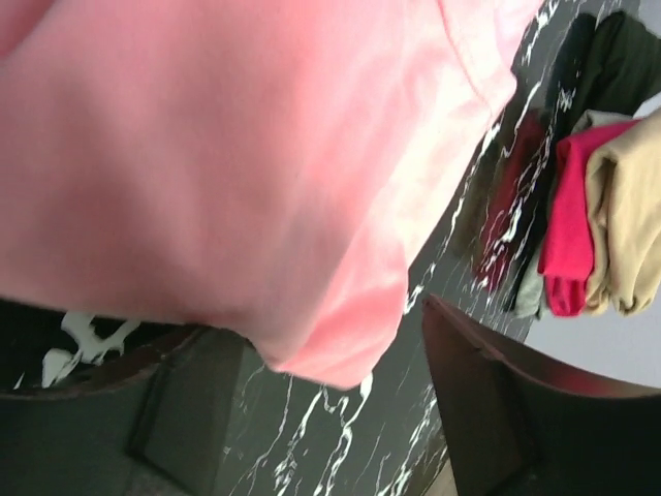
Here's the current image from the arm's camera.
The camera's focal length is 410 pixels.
<question>Sideways move to line up with the pink fabric at (568, 250), please.
[A] left: 23 centimetres
[B] right: 23 centimetres</question>
<answer>[B]</answer>
<question>Can you tell how far the pink cloth at (244, 165) is from the camera?
[A] 12 centimetres
[B] 26 centimetres</question>
<answer>[A]</answer>
<question>In this picture, how far from the camera is the pink fabric at (568, 250)?
[A] 79 centimetres
[B] 40 centimetres
[C] 56 centimetres</question>
<answer>[B]</answer>
